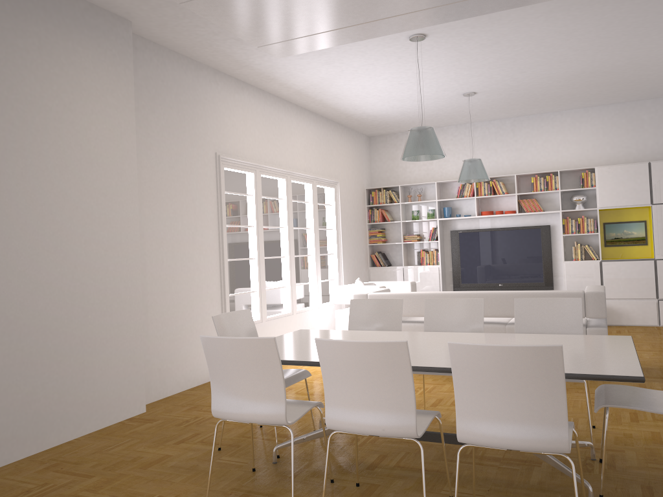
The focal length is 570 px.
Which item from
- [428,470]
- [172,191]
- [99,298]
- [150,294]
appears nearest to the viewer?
[428,470]

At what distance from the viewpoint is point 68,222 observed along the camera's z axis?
445 centimetres

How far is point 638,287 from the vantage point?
870 centimetres

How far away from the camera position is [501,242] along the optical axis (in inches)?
385

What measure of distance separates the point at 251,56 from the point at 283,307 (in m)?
3.32

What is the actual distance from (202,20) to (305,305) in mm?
4422

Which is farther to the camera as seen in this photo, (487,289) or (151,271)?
(487,289)

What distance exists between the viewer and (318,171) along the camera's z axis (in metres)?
8.90

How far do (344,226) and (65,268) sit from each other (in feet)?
19.0

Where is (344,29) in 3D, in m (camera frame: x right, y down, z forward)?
(0.11, -1.85, 5.13)

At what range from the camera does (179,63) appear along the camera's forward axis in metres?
6.03

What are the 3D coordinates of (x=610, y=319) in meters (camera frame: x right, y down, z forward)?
(4.30, 1.28, 8.87)

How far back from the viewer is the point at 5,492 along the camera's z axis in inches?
135

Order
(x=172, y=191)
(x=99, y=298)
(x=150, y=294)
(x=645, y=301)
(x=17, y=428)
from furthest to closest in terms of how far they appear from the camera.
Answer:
(x=645, y=301) → (x=172, y=191) → (x=150, y=294) → (x=99, y=298) → (x=17, y=428)

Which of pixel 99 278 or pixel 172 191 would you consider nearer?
pixel 99 278

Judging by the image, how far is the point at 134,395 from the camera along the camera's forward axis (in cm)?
498

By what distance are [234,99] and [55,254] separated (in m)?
3.28

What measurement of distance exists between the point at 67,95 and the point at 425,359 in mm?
3412

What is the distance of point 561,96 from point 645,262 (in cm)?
280

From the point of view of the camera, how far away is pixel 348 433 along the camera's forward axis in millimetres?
2881

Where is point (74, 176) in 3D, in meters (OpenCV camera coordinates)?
(-2.03, -0.47, 4.52)

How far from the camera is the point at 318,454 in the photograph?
3.82m

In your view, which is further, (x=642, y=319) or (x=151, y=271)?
(x=642, y=319)
